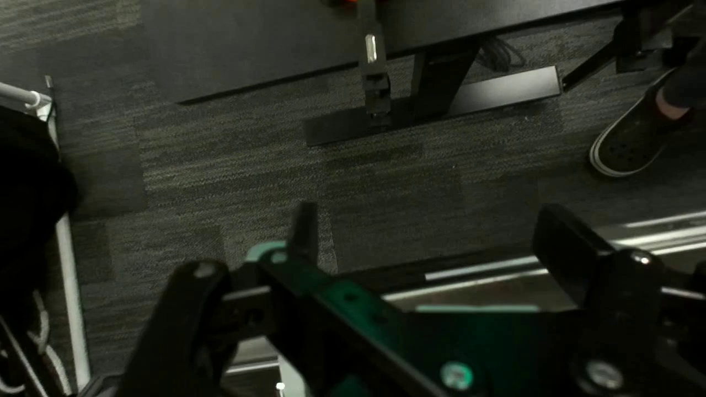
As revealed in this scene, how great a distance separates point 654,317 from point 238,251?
1.079 meters

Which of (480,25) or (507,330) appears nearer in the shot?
(507,330)

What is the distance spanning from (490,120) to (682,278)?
965mm

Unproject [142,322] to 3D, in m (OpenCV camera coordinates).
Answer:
(-0.584, 0.337, 1.115)

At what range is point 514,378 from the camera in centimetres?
7.6

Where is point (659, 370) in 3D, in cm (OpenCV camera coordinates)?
(5.9, 3.3, 7.9)

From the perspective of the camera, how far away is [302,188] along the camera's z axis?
1076 mm

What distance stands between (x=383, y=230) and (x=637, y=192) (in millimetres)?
613

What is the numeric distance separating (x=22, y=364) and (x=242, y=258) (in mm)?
642

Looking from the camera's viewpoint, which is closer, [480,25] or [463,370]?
[463,370]

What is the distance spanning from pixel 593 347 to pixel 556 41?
111.9cm

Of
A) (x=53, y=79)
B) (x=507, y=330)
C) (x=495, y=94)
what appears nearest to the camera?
(x=507, y=330)

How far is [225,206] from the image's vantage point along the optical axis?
1.103 meters

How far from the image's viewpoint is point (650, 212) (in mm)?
958

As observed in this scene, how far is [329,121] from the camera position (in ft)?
3.406

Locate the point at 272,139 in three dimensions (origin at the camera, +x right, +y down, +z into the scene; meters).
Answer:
(-0.222, -0.166, 1.094)

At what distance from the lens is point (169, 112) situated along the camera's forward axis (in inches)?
44.77

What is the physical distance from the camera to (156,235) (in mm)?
1125

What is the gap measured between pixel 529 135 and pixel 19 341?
1.441 m

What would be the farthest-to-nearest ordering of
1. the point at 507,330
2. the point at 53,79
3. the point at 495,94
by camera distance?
the point at 53,79 > the point at 495,94 > the point at 507,330

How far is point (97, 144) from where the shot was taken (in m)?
1.163

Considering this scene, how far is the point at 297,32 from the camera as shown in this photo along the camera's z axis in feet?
1.036

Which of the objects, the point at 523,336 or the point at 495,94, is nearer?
the point at 523,336
